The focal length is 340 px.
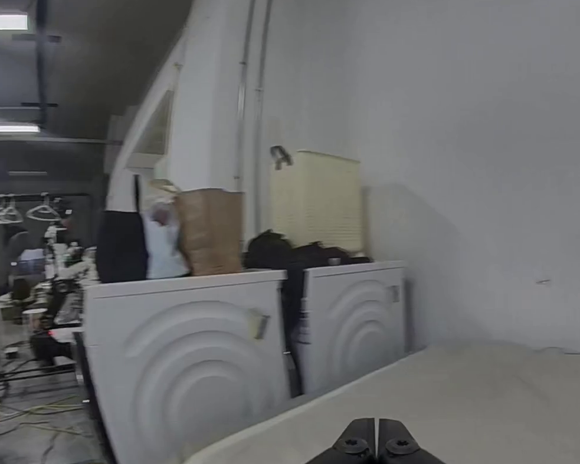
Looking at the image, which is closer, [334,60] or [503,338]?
[503,338]

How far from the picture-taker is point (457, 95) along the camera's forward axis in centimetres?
133.0

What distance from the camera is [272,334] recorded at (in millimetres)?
972

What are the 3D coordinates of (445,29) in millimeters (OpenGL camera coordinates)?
(694, 1044, -1372)

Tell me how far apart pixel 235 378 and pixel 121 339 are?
331mm

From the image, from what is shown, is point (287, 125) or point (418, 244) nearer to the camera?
point (418, 244)

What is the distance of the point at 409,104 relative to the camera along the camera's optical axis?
61.05 inches

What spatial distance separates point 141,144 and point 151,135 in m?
0.399

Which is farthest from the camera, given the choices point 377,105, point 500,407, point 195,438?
point 377,105

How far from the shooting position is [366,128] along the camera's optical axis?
1779mm

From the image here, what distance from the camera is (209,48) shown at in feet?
6.826

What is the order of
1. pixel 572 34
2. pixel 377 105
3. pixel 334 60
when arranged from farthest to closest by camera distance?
1. pixel 334 60
2. pixel 377 105
3. pixel 572 34

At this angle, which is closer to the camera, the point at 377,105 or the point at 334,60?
the point at 377,105

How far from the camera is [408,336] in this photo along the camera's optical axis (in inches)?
59.37

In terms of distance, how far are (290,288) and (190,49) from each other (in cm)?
230.6

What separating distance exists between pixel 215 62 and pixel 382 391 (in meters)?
2.009

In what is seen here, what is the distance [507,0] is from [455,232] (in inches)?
45.54

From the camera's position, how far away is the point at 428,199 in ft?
4.763

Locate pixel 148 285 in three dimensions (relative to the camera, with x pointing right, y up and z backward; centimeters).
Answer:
(-34.5, -11.7, -77.7)

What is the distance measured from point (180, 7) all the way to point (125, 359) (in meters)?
4.403

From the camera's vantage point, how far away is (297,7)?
230.2 cm

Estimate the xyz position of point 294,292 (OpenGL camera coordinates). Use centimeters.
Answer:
(1.2, -19.4, -107.7)

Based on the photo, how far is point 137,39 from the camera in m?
4.195
